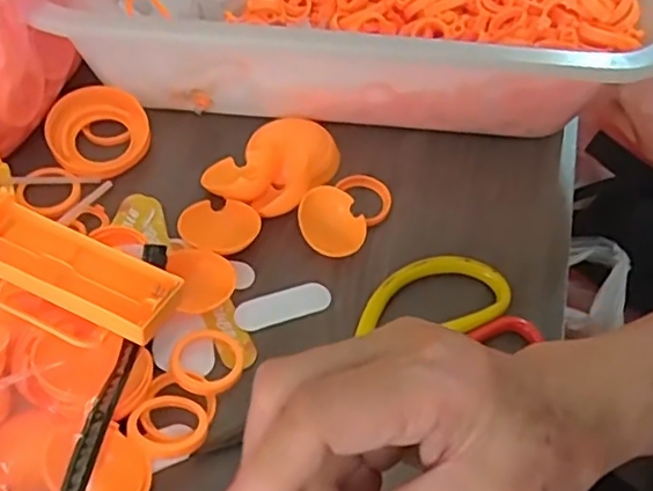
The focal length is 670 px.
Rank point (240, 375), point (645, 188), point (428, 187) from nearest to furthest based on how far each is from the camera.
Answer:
point (240, 375) < point (428, 187) < point (645, 188)

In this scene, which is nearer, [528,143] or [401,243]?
[401,243]

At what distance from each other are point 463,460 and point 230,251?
0.206 metres

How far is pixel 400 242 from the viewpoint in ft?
1.230

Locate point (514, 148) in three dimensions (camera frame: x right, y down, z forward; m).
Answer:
(0.121, -0.062, 0.428)

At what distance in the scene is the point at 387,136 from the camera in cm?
42.5

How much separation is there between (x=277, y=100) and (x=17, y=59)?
5.72 inches

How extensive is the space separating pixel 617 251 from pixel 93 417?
44.4 centimetres

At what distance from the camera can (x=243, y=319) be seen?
34.5 cm

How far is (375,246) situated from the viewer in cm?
37.2

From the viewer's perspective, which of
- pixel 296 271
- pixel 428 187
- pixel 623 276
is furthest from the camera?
pixel 623 276

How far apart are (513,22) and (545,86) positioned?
72 mm

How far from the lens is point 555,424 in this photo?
0.615ft

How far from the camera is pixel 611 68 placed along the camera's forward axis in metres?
0.340

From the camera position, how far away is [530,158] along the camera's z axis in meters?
0.424

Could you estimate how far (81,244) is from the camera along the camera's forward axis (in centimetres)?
31.1

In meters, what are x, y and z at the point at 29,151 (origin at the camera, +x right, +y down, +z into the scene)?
(-0.177, -0.056, 0.397)

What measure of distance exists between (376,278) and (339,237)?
31mm

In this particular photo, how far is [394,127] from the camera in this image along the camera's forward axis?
0.426 meters

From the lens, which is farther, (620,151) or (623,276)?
(620,151)

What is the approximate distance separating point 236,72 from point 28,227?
146 mm

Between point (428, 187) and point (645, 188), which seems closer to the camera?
point (428, 187)

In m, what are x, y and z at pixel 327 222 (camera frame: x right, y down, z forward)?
(0.000, -0.013, 0.373)
